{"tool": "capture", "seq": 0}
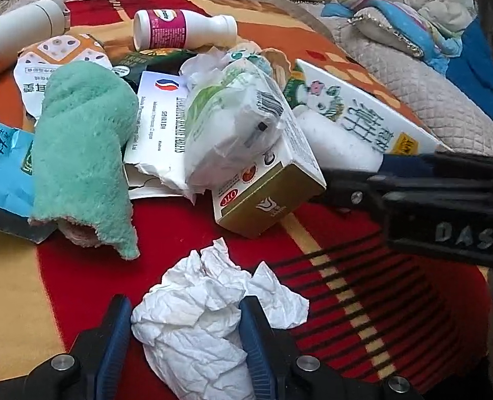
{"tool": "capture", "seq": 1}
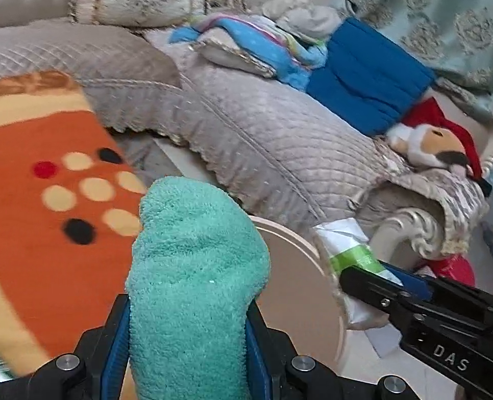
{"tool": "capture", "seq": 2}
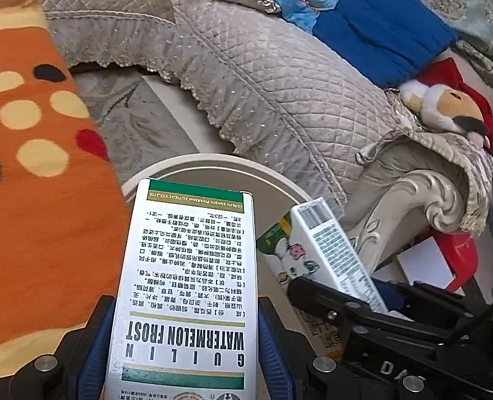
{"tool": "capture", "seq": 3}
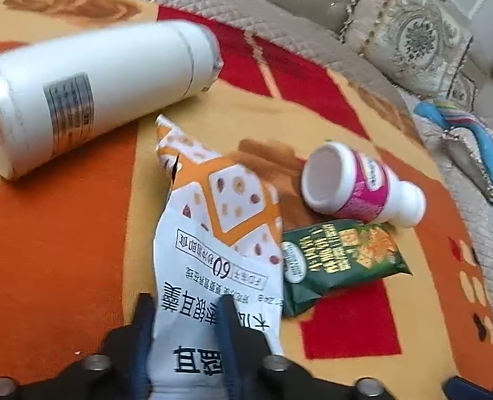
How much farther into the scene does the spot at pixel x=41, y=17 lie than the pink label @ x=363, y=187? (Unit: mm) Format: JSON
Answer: {"result_mm": 54}
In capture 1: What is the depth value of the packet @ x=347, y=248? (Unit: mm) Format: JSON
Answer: {"result_mm": 195}
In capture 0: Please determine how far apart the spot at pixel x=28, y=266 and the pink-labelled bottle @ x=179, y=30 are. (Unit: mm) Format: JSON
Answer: {"result_mm": 264}
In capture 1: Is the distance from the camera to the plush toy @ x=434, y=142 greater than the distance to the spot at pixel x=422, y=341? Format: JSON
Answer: {"result": true}
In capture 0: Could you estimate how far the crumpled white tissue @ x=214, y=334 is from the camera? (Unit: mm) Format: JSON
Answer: {"result_mm": 102}
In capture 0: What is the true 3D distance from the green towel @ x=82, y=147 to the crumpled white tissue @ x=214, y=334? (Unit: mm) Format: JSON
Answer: {"result_mm": 97}
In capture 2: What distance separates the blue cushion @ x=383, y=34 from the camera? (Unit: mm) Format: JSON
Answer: {"result_mm": 861}
